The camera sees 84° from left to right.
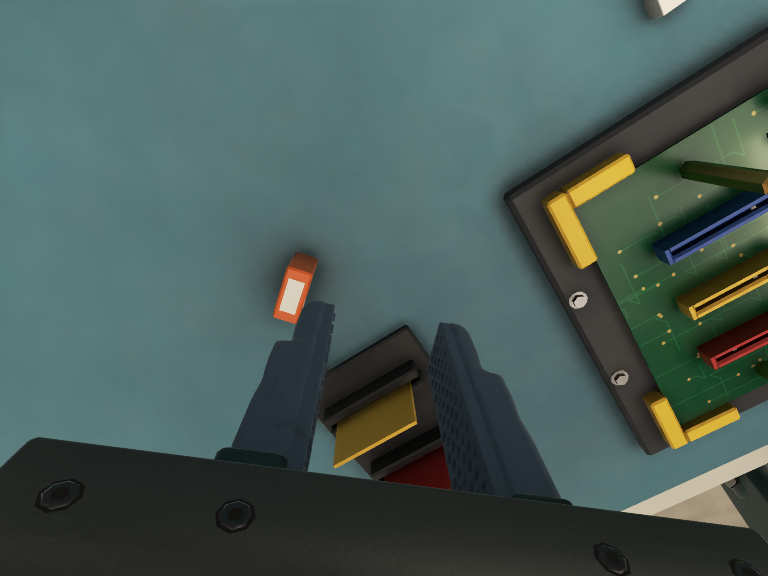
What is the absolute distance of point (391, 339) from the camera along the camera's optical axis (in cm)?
24.6

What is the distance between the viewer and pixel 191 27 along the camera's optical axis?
0.627ft

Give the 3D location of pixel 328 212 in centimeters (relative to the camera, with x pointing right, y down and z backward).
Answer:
(-2.9, -3.9, -22.3)

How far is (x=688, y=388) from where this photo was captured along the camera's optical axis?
0.823ft

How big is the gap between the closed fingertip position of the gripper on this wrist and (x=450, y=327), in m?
0.024

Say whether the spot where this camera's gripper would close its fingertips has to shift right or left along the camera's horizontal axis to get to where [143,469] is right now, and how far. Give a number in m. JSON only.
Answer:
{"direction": "left", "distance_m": 0.031}

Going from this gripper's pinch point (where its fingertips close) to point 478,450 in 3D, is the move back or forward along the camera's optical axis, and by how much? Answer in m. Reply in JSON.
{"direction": "back", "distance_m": 0.058}

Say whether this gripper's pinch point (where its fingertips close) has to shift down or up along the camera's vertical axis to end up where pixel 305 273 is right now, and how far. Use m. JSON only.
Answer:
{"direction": "up", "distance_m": 0.025}

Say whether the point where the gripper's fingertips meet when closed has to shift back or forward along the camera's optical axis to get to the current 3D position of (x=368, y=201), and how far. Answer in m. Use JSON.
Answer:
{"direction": "forward", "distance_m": 0.070}

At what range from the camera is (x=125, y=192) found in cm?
21.7

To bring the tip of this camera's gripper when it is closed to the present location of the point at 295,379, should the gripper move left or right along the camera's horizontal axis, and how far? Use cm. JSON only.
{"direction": "left", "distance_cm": 2.1}

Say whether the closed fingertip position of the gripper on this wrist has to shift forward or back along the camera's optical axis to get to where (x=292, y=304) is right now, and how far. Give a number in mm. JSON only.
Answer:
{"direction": "forward", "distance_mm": 62}

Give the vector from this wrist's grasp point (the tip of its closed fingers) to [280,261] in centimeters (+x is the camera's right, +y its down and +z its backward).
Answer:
(-5.6, -3.2, -8.1)

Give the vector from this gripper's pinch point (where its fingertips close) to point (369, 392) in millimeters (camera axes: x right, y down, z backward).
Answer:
(-8, 43, -94)

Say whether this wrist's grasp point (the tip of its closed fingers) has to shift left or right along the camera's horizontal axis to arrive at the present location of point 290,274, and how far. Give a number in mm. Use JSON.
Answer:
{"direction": "left", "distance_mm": 45}

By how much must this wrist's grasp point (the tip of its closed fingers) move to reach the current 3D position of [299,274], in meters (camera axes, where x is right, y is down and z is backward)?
(-0.041, -0.024, -0.057)

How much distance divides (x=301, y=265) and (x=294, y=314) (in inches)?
0.98

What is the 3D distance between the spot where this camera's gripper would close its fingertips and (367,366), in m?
0.104

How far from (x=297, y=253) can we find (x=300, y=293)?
0.088ft
